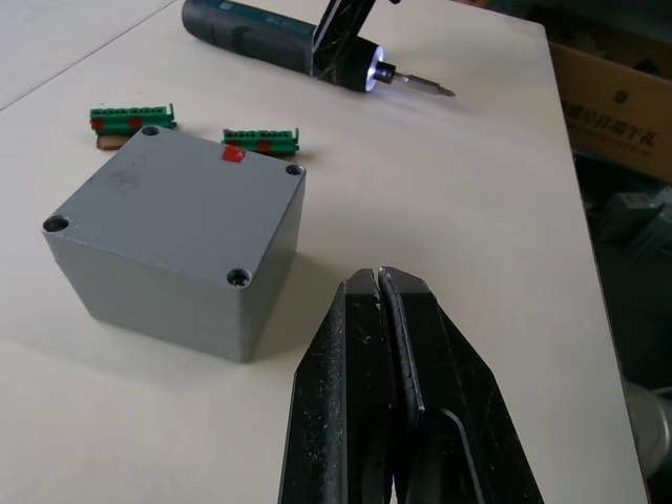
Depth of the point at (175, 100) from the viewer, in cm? 29.6cm.
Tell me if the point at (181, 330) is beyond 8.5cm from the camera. Yes.
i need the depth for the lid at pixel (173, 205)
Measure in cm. 15.6cm.
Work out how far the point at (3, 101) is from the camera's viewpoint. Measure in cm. 26.3cm.
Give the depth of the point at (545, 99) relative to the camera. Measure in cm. 40.2cm.
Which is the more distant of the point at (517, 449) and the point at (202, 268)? The point at (202, 268).
